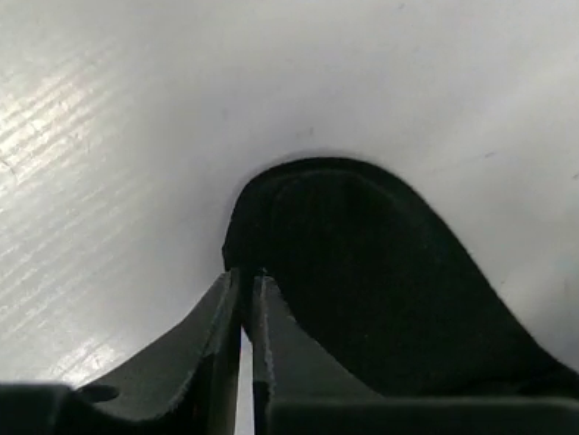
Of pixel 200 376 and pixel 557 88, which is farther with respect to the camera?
pixel 557 88

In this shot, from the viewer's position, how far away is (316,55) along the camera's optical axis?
0.215 m

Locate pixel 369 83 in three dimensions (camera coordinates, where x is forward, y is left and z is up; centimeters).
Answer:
(22.2, -3.1, 5.2)

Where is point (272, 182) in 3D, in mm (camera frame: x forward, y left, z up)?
(216, 6, 13)

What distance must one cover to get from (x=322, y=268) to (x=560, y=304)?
0.378ft

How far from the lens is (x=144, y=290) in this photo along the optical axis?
0.700ft

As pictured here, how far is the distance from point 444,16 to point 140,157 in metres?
0.129

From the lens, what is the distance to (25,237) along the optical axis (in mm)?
200

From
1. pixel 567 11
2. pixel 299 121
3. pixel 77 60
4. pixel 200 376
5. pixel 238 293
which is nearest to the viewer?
pixel 200 376

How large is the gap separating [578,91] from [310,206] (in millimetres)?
126

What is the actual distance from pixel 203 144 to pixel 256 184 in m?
0.025

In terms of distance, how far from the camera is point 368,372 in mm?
237

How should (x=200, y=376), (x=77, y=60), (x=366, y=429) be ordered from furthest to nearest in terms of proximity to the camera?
(x=77, y=60) > (x=200, y=376) > (x=366, y=429)

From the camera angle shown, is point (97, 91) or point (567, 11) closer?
point (97, 91)

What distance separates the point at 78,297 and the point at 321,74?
0.122 metres

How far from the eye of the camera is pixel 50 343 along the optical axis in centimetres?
20.8

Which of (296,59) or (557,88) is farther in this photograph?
(557,88)

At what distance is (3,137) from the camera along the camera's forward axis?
0.634 ft

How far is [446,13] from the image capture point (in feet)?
0.738

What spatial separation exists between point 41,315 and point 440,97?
17.3 centimetres

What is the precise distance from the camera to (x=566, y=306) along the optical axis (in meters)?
0.260

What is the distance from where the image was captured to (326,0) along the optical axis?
21.3cm

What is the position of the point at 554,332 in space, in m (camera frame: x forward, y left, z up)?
(0.261, -0.119, -0.052)
